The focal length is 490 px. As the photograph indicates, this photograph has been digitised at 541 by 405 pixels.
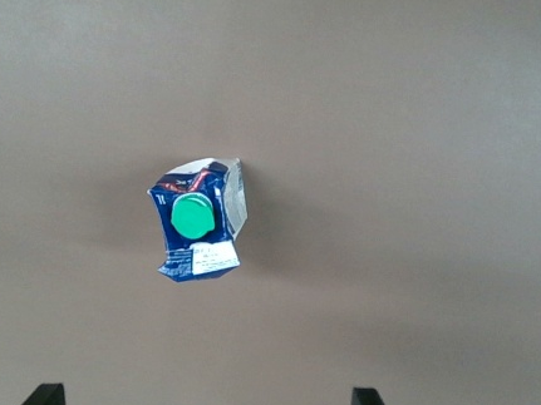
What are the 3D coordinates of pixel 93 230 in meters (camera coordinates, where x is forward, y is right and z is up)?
(0.563, -0.209, -0.033)

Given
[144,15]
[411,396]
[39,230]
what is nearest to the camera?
[144,15]

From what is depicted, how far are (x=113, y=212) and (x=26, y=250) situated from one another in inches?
4.65

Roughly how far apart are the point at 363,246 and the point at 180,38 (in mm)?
311

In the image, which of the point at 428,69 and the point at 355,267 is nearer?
the point at 428,69

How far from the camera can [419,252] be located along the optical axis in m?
0.572

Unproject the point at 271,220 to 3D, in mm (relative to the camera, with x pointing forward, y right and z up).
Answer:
(563, 1, -21)

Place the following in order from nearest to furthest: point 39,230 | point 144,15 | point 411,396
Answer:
point 144,15 → point 39,230 → point 411,396

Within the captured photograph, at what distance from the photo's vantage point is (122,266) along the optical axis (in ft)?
1.872

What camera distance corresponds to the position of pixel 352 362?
594 millimetres

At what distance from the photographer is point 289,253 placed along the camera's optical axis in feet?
1.870

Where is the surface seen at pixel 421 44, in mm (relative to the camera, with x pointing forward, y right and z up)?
(533, 161, 169)

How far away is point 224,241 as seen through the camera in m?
0.371

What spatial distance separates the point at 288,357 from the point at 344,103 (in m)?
0.310

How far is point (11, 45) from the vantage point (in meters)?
0.528

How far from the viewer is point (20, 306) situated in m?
0.577

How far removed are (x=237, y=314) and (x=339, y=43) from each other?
33.0cm

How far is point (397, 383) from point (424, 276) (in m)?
0.140

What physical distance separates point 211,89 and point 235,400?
1.248 ft

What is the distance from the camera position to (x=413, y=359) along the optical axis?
23.38 inches

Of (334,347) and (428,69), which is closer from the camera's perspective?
(428,69)

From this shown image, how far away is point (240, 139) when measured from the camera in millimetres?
548

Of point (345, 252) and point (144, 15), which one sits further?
point (345, 252)
